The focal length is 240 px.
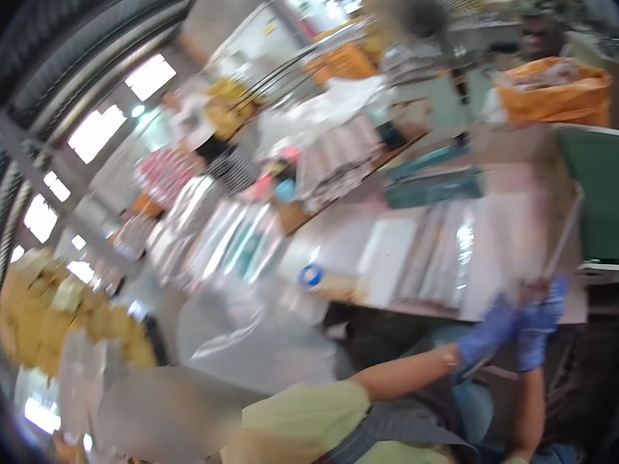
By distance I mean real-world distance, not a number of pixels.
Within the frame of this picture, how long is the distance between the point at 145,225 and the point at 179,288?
18.057 ft

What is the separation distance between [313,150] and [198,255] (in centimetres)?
102.4

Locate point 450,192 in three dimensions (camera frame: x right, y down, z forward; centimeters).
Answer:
(38.8, -10.7, 56.7)

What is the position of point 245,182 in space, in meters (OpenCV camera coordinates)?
(-0.382, -0.292, 1.357)

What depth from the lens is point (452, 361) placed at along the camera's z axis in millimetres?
251

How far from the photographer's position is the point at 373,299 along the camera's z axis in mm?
591

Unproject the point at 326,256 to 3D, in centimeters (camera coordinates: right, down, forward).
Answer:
(5.5, 7.8, 74.7)

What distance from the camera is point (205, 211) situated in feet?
5.686

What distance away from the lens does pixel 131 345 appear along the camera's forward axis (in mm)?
2255

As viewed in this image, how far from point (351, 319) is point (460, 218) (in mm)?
655

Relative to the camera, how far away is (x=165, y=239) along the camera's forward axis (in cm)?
193.7

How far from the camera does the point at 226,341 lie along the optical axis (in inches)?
19.46

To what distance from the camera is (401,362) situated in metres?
0.296

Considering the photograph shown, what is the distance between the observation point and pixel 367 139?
2.356 feet

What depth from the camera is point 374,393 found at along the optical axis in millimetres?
293
